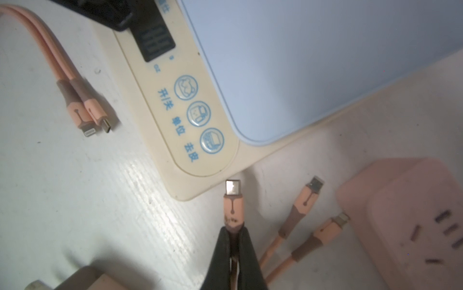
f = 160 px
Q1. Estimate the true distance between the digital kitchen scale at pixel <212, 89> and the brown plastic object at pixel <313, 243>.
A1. 10.3 centimetres

